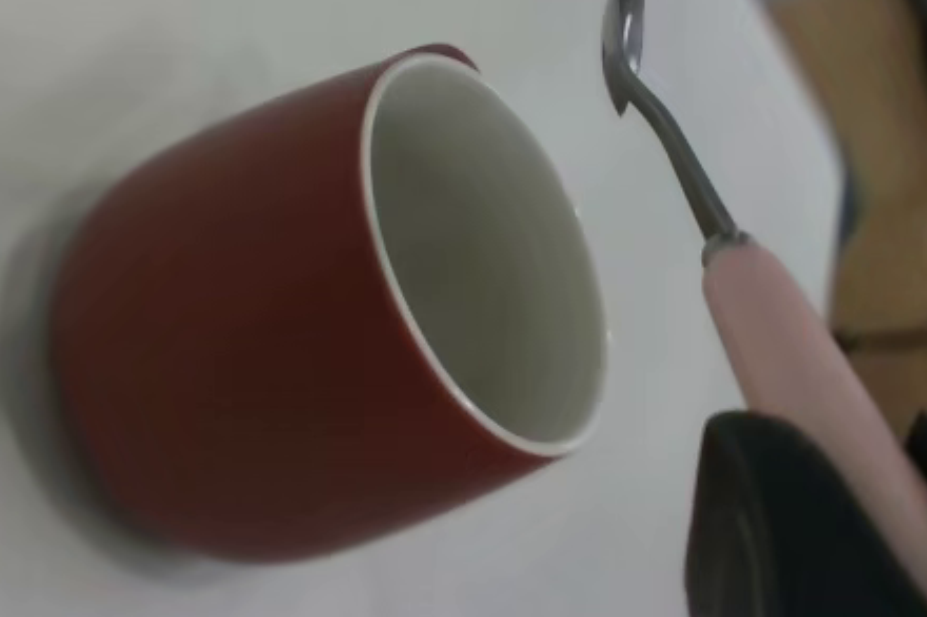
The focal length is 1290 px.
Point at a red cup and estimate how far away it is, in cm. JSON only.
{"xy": [331, 306], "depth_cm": 21.7}
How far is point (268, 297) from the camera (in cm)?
22.4
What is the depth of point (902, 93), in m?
3.737
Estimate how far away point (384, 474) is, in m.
0.231
